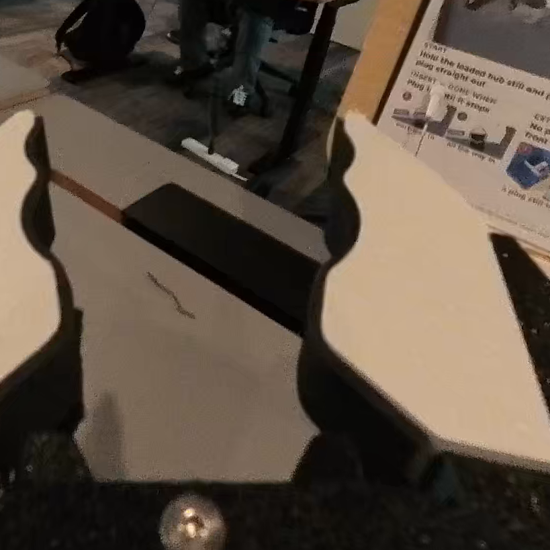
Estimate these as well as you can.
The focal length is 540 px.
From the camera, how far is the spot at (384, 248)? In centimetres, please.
9.2 cm
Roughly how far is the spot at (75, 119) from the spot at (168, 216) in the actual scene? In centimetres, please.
24.8 cm
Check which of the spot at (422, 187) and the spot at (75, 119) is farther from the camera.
the spot at (75, 119)
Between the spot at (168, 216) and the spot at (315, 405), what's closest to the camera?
the spot at (315, 405)
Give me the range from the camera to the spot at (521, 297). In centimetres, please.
8.8 cm
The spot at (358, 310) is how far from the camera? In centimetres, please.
8.2 cm
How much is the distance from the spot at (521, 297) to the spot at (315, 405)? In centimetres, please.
3.4 cm
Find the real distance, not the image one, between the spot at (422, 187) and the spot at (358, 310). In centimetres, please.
3.4 cm
